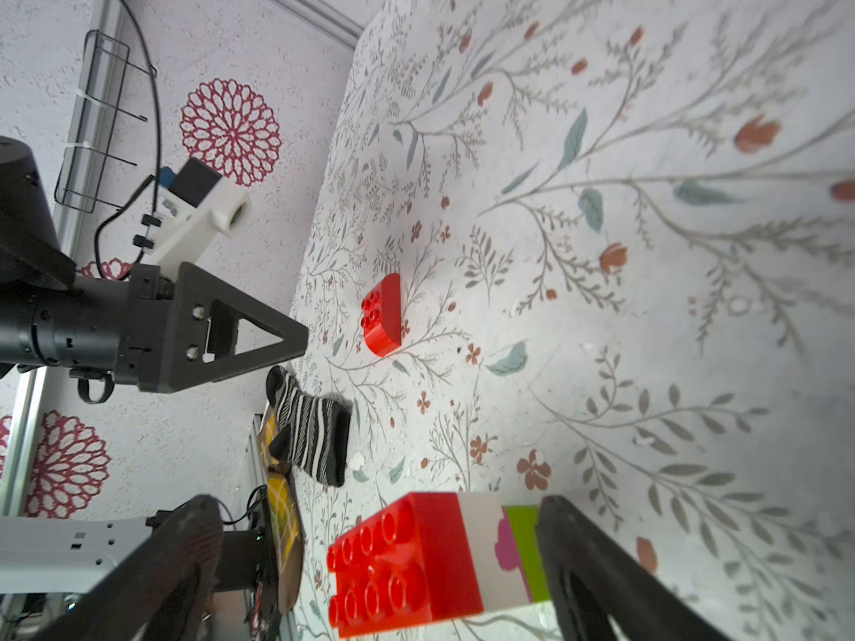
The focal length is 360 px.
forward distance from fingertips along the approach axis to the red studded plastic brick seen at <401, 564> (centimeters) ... 0.7
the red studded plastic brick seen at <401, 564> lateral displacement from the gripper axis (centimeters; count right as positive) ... 0.7
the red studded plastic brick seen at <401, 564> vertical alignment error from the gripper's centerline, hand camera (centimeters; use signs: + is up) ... -3.1
